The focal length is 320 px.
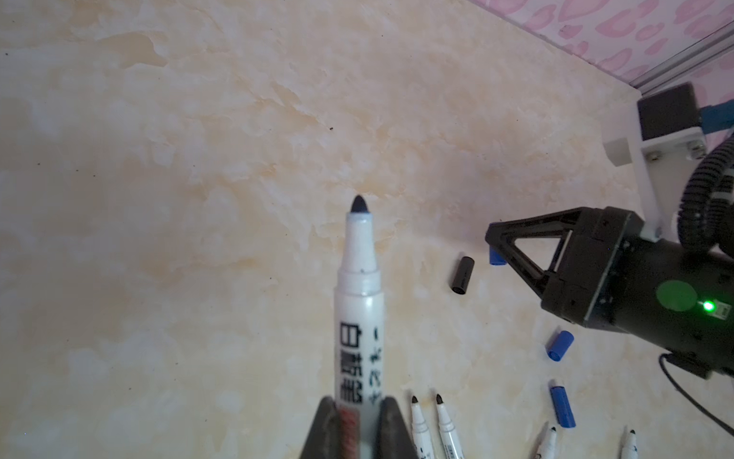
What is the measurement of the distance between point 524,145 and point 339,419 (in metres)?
0.441

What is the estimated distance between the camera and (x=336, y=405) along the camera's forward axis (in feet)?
0.282

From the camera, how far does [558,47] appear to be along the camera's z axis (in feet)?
1.929

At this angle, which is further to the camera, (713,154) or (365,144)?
(365,144)

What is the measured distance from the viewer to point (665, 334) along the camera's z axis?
177mm

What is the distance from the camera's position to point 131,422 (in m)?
0.179

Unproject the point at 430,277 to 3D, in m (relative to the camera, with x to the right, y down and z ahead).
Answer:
(0.060, 0.043, 0.306)

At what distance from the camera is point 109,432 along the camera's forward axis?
0.174 meters

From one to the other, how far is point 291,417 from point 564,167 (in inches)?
18.31

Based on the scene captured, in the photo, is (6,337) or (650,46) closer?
(6,337)

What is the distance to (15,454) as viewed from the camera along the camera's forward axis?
0.508 feet

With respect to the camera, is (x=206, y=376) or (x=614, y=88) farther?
(x=614, y=88)

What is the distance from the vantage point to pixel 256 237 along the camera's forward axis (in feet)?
0.786

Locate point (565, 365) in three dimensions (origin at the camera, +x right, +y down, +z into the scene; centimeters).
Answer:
(22.0, 14.1, 36.2)

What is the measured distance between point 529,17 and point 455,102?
0.291 metres

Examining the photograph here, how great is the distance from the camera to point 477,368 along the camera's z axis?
0.304 m

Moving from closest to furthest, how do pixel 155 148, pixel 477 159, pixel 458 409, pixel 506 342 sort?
pixel 155 148 → pixel 458 409 → pixel 506 342 → pixel 477 159

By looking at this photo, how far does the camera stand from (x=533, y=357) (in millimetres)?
342

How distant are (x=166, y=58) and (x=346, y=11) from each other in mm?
194

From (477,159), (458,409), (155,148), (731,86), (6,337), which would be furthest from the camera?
(731,86)

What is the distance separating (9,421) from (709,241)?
1.217 feet

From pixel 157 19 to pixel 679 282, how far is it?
38.3cm

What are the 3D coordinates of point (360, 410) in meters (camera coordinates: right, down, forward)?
(-0.002, 0.043, 0.081)
